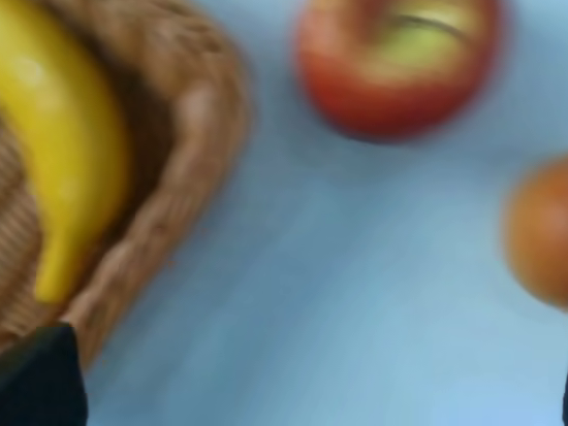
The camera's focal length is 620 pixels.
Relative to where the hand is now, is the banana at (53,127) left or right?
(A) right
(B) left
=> B
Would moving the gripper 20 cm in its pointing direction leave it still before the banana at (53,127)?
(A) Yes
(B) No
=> B
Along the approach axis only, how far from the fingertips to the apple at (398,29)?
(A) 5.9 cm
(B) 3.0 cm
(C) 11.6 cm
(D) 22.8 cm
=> C
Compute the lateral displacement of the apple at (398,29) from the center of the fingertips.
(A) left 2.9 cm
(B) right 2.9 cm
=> B
